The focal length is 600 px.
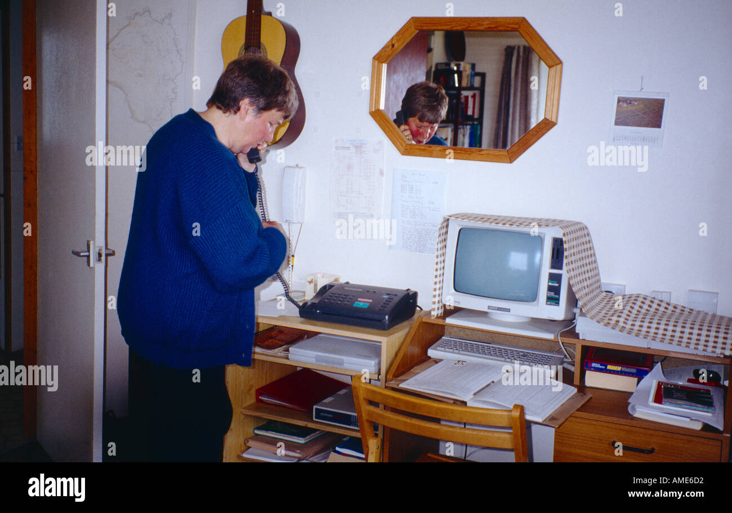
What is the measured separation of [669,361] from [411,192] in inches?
44.4

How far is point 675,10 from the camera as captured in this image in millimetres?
2029

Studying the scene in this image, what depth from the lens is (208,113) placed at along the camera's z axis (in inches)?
65.7

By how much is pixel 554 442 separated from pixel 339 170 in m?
1.38

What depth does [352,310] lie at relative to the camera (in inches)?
82.4

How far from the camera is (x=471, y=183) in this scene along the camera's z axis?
235 centimetres

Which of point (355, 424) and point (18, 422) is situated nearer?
point (355, 424)

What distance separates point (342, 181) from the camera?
2553mm

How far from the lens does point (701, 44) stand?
2.01 metres

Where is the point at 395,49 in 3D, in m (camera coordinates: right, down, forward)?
(0.12, -0.83, 2.40)

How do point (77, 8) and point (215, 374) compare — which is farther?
point (77, 8)

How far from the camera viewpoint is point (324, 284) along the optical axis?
240cm

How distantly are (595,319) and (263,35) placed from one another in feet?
5.67

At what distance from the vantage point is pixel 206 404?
1726mm

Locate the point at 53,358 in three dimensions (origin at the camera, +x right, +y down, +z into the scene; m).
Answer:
(-1.32, 0.43, 2.54)

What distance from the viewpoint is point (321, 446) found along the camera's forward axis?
222cm

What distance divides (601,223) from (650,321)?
476 millimetres

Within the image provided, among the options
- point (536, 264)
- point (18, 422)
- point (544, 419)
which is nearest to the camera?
point (544, 419)

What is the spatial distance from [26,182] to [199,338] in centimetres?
149

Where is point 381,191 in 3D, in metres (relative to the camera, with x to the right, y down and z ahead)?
(0.06, -0.27, 2.49)

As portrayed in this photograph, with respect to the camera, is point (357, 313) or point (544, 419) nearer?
point (544, 419)

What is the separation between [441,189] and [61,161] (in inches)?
59.4

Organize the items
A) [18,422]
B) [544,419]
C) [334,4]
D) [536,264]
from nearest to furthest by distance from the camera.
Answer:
[544,419]
[536,264]
[334,4]
[18,422]
